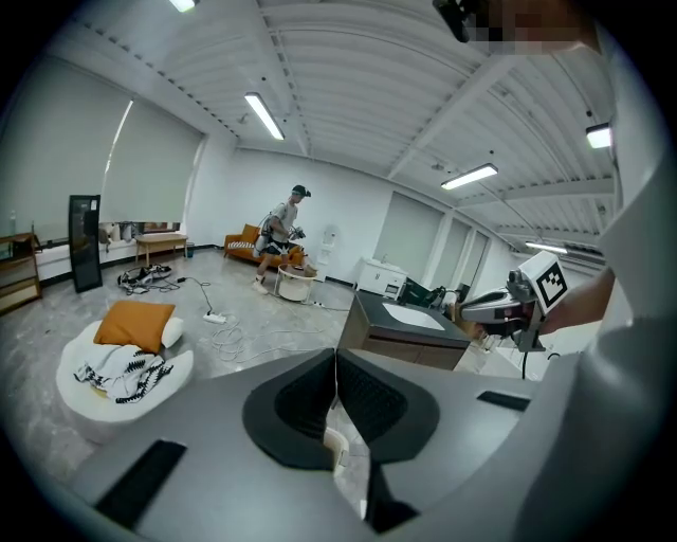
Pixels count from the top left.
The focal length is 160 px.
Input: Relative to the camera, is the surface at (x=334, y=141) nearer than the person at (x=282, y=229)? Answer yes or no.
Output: no
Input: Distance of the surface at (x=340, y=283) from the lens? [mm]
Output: Roughly 3927 millimeters from the viewpoint.
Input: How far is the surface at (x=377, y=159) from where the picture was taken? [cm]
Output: The depth is 287.8 centimeters.
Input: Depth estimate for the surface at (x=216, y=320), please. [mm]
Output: 1361 millimeters, roughly.
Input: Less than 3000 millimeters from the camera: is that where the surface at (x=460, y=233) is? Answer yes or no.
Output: no
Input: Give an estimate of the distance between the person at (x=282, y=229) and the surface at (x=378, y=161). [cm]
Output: 255.8 centimeters or so.
